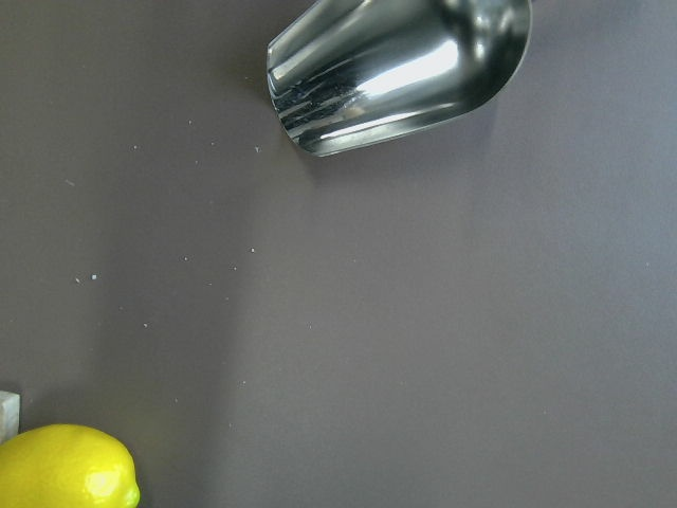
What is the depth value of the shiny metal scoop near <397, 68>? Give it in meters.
0.274
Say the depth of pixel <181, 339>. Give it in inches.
12.5
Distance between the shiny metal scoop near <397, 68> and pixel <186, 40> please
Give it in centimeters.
13.0
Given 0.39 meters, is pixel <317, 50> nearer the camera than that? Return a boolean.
true
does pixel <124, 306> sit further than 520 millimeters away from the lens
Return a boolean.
false
